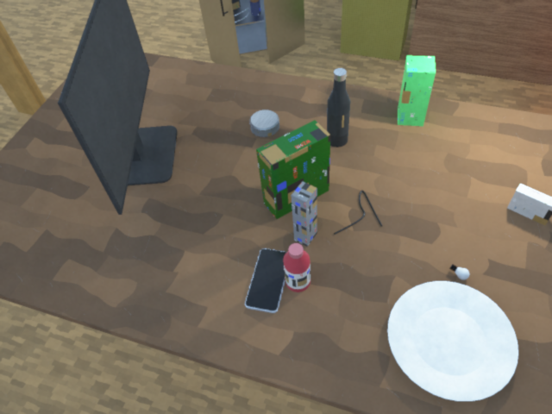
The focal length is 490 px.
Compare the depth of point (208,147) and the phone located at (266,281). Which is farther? point (208,147)
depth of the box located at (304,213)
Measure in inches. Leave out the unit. 42
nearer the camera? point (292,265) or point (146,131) point (292,265)
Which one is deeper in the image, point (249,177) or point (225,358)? point (249,177)
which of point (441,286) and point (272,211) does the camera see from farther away point (272,211)
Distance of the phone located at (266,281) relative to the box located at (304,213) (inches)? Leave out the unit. 7
